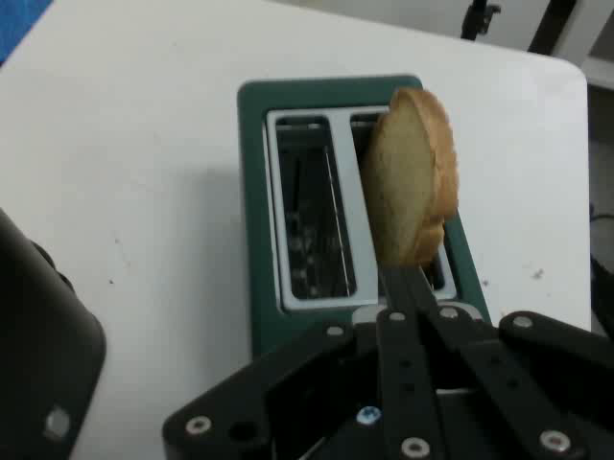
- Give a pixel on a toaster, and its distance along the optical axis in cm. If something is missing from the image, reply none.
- <251, 239>, 32.7 cm
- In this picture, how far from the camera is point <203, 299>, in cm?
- Close to 47.9 cm.
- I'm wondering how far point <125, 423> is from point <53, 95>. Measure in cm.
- Around 34.6 cm.
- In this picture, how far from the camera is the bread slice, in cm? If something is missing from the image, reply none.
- Somewhere near 32.4 cm.
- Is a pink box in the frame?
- No.
